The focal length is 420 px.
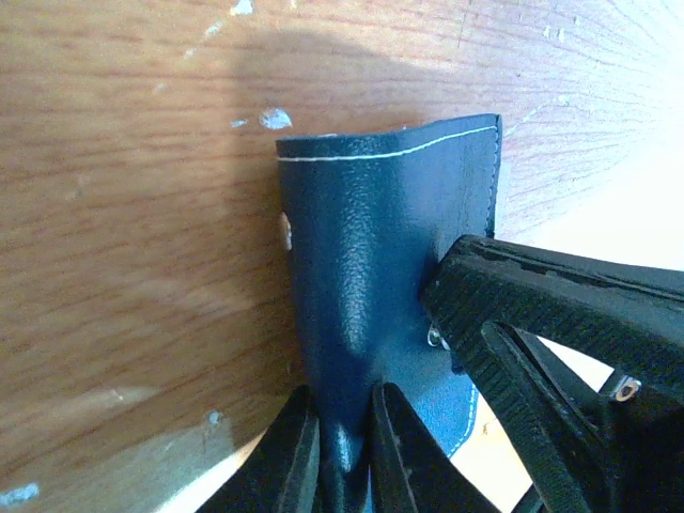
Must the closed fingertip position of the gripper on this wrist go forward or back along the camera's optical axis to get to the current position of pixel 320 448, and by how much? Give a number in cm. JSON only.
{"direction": "back", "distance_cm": 1.7}

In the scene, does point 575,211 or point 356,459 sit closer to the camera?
point 356,459

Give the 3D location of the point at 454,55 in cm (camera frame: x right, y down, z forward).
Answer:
(3.0, -5.3, 10.8)

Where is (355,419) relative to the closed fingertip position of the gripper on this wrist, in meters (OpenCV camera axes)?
(0.002, -0.005, -0.018)

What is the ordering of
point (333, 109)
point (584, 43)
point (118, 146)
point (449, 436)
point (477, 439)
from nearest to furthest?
point (118, 146) < point (333, 109) < point (449, 436) < point (584, 43) < point (477, 439)

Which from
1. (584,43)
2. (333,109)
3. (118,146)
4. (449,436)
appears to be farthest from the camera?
(584,43)

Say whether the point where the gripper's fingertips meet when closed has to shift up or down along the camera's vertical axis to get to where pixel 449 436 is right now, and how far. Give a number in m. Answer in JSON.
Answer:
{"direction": "down", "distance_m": 0.021}

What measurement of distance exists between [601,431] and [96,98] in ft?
0.404

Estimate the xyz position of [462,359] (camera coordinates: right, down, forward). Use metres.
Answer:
(0.028, 0.023, 0.093)

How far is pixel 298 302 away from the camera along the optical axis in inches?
2.86

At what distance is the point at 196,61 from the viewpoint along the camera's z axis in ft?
0.211

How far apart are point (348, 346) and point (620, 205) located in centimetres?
26.8

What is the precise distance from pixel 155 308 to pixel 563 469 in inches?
3.37

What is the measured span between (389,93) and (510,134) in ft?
0.211

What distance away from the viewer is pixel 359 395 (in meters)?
0.076

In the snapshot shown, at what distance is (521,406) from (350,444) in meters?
0.038

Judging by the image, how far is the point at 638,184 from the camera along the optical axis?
28.4 cm

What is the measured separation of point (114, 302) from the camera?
65 millimetres

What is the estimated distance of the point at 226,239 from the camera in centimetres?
7.6

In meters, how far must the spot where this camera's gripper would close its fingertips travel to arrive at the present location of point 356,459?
0.016

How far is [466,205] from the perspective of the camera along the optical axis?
0.104m

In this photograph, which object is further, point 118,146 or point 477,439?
point 477,439

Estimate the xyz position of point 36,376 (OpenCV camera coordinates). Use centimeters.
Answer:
(-4.4, 1.7, 6.0)

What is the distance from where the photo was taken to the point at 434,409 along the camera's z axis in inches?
4.57

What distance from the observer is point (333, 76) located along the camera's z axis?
83mm

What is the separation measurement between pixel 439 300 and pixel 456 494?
0.147 feet
